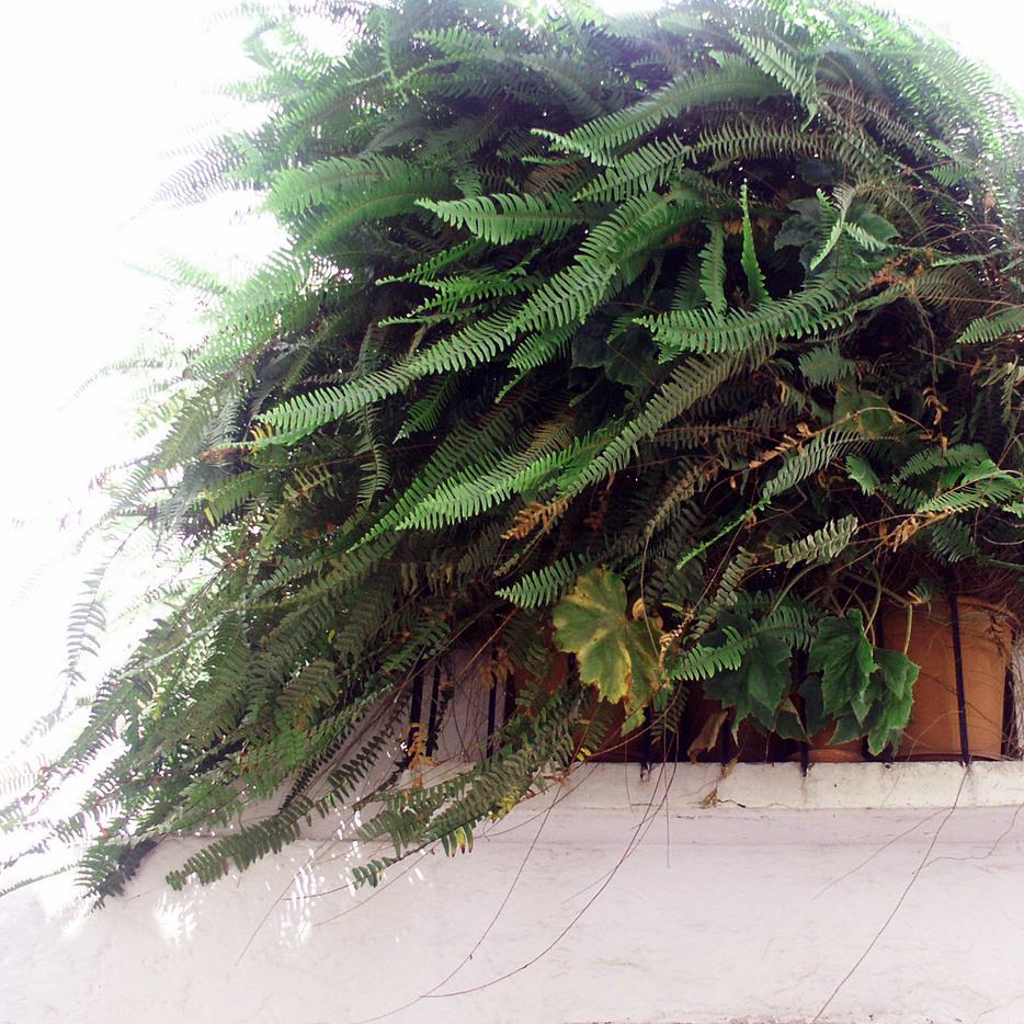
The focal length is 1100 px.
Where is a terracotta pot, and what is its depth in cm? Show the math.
Location: (943, 678)
Edges: (955, 759), (957, 598)
Span in pixels = sqrt((957 - 955)**2 + (759 - 598)**2) = 161 px
Physical span ~ 22.3 cm
Depth = focal length * physical span / span in pixels = 1100 * 22.3 / 161 = 152.4 cm
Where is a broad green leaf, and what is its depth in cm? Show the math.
Location: (610, 639)
Edges: (578, 577), (645, 700)
Span in pixels = sqrt((645 - 578)**2 + (700 - 577)**2) = 140 px
Physical span ~ 17.3 cm
Depth = focal length * physical span / span in pixels = 1100 * 17.3 / 140 = 135.9 cm
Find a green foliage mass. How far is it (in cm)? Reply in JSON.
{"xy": [621, 397], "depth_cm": 150.1}
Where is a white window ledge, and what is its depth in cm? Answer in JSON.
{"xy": [842, 801], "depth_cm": 145.9}
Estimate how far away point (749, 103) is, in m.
1.455
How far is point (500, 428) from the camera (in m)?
1.471
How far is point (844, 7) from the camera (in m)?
1.499
